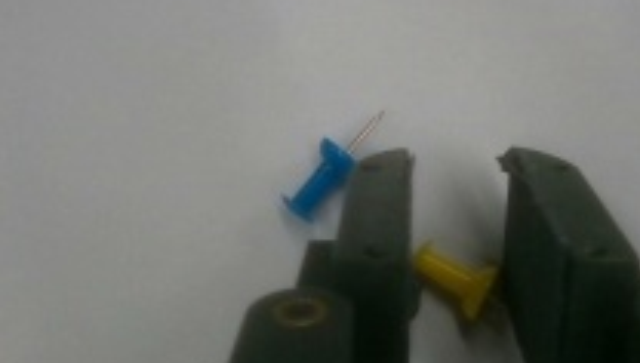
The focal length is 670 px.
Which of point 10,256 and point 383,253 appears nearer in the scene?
point 383,253

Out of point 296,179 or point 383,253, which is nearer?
point 383,253

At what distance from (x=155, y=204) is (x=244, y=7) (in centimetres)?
4.0

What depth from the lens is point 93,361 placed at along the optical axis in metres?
0.11

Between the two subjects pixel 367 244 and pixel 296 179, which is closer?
pixel 367 244

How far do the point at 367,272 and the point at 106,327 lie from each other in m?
0.06

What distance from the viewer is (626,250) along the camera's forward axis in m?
0.07

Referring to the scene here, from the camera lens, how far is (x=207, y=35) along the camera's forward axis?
12.8 cm

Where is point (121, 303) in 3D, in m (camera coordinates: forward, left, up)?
(0.115, 0.032, -0.020)

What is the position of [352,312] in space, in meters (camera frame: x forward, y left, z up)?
(0.068, -0.003, -0.013)

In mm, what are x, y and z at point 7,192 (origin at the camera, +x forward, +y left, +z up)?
(123, 54, -2)

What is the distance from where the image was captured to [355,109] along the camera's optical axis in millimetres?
120

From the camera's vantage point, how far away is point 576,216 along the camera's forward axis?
0.07m

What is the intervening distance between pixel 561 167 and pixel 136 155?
0.07 metres

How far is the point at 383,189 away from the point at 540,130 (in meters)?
0.04

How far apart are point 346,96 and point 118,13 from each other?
0.05m

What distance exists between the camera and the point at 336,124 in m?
0.12

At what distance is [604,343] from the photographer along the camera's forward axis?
66 millimetres

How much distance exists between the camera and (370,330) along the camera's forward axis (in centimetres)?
7.2

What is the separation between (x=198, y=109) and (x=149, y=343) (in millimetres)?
41

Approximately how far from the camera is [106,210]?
0.395ft
